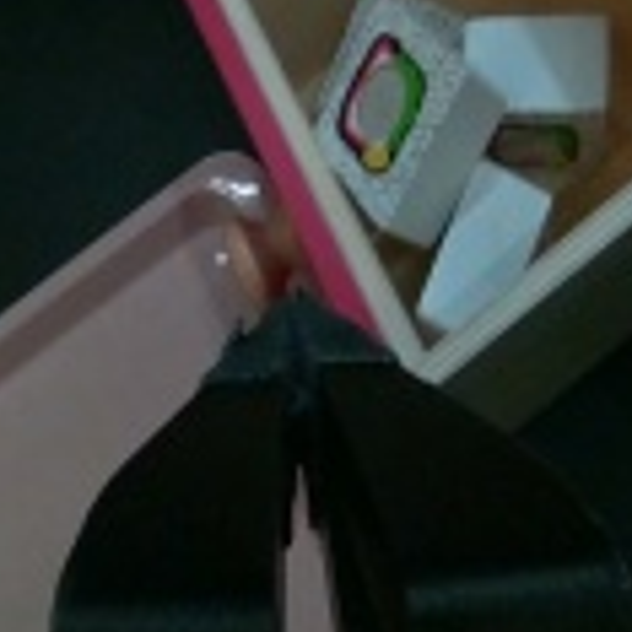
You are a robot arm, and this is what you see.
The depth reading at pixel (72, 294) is 0.288 metres.
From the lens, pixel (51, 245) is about 0.305 metres away.
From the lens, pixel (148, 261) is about 0.292 metres away.
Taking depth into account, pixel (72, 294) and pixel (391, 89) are 0.131 metres apart.
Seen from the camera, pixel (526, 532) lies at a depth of 0.082 metres.
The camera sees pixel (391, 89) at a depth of 0.218 metres.
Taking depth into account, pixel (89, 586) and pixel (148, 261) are 0.223 metres apart.
